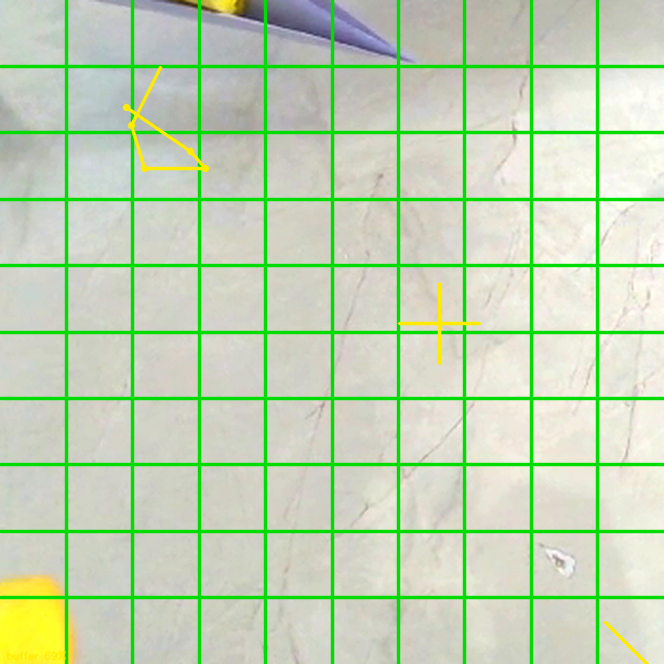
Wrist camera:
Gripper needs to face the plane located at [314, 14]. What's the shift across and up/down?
4.9 cm left / 5.7 cm up
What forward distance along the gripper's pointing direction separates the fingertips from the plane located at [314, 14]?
26.0 cm
